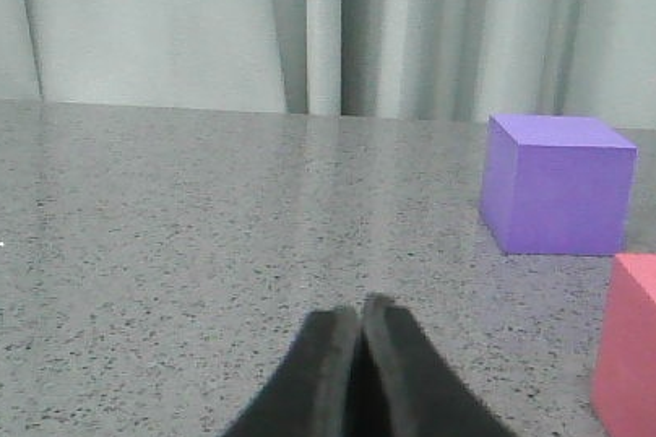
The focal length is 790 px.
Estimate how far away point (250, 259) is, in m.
0.389
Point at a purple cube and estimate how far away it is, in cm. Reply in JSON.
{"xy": [559, 171], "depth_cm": 39.9}
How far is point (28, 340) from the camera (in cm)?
30.8
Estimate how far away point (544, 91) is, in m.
0.697
